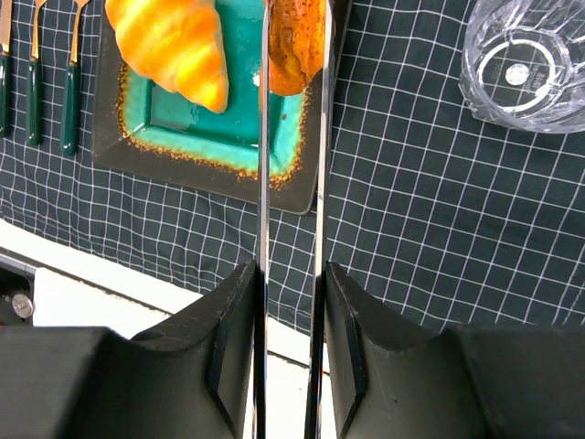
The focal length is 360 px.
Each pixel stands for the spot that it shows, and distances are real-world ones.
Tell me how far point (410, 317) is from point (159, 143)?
25.3 centimetres

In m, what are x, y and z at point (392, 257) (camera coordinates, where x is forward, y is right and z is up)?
(0.277, 0.080, -0.030)

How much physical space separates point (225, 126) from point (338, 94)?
0.096m

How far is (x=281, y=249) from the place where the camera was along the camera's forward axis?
0.303 m

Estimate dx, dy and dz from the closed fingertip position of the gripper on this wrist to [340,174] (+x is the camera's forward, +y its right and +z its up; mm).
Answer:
(127, 39, 54)

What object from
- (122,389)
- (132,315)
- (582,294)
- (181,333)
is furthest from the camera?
(132,315)

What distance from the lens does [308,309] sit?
0.992 feet

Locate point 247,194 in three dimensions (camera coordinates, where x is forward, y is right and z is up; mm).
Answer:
(284, -33, 19)

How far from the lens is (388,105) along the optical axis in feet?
0.823

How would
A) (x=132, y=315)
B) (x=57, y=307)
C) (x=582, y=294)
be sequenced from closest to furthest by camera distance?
(x=582, y=294)
(x=132, y=315)
(x=57, y=307)

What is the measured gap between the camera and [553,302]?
247 mm

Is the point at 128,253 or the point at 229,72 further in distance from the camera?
the point at 128,253

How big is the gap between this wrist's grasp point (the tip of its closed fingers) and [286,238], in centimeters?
15.1

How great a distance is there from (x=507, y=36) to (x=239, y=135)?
198mm

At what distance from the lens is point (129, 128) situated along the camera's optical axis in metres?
0.314

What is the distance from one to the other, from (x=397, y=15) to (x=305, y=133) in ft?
0.328

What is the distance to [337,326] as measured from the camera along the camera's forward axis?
0.079m

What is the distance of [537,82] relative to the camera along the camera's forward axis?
0.229 m

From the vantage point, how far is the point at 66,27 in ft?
1.097

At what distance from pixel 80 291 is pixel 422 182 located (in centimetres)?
36.1

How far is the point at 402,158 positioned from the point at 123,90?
0.785ft

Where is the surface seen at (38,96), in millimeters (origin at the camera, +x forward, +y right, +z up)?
(354, -249, 121)

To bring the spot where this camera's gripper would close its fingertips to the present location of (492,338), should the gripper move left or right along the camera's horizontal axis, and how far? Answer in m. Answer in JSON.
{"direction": "right", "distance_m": 0.019}

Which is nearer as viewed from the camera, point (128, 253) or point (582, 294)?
point (582, 294)

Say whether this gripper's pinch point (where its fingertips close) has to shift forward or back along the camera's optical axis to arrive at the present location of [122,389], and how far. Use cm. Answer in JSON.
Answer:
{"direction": "back", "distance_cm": 11.6}

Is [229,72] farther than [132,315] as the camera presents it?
No

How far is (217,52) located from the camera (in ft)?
0.865
